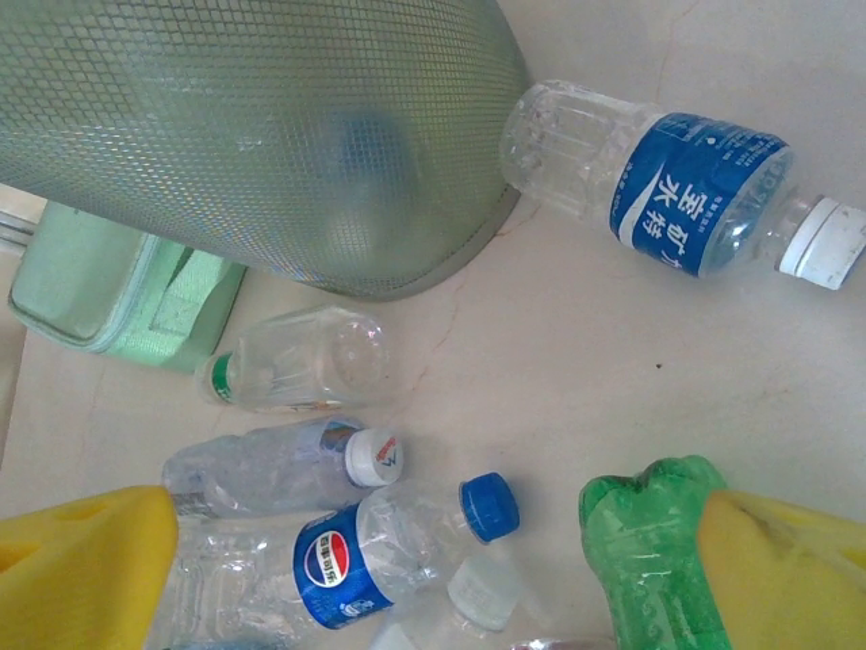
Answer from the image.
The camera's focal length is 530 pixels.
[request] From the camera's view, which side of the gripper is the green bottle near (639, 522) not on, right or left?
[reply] left
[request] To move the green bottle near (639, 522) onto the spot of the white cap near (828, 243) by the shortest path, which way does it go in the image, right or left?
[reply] right
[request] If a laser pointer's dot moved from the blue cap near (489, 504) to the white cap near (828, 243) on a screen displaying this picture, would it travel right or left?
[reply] right
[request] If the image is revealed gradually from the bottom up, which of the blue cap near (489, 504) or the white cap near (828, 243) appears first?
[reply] the blue cap
